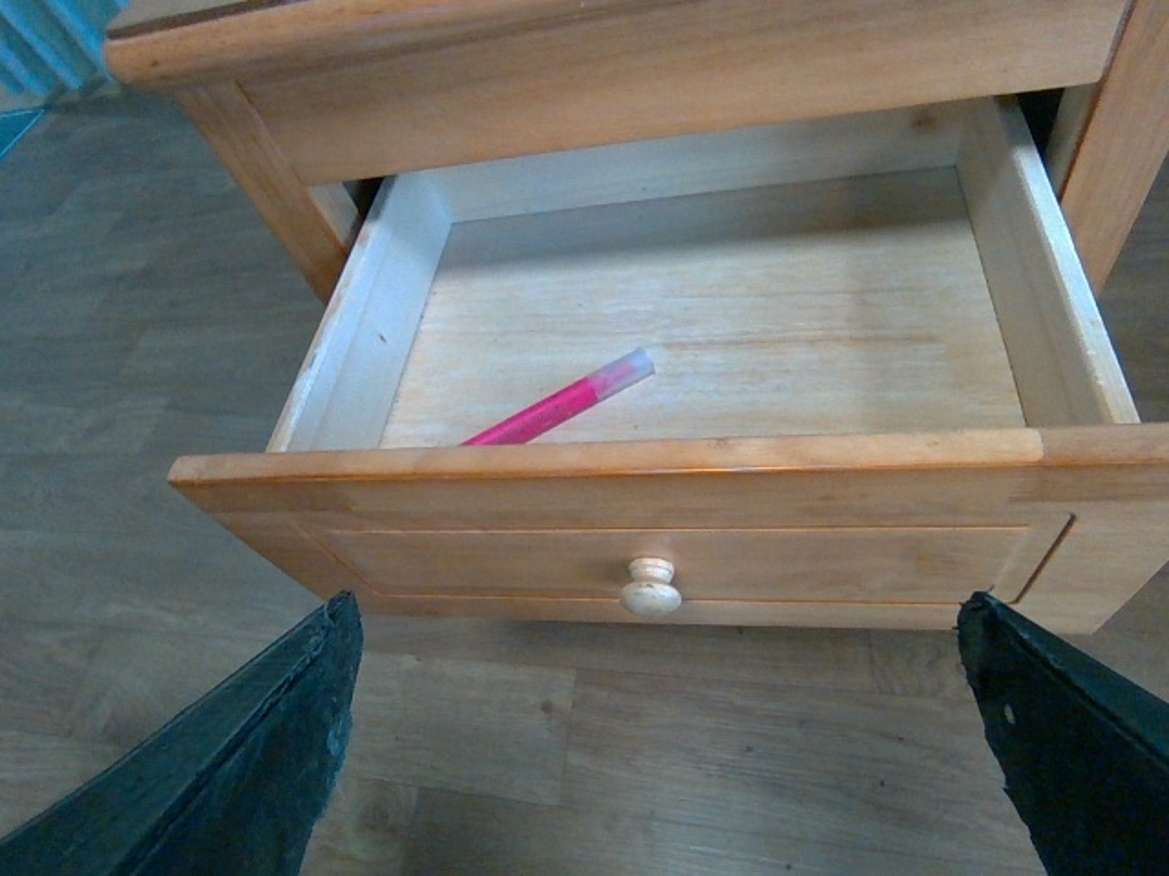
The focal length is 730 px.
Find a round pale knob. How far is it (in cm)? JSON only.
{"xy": [651, 597], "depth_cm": 28.4}
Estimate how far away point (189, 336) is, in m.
1.05
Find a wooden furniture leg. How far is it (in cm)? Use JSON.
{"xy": [315, 219], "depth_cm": 40.4}
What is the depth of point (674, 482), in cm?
24.1
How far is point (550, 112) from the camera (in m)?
0.33
